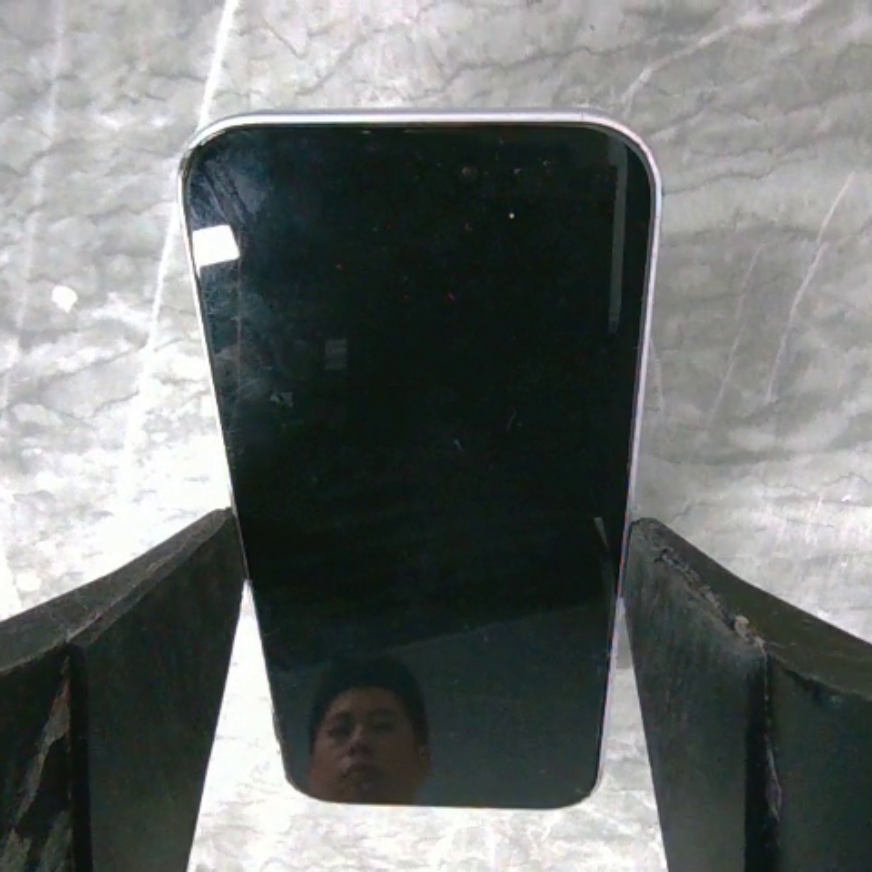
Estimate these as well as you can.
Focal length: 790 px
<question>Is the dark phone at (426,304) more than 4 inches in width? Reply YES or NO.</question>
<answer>NO</answer>
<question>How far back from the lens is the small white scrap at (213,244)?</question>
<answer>4.8 inches</answer>
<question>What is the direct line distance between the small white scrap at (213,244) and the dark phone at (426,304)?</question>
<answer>1.3 inches</answer>
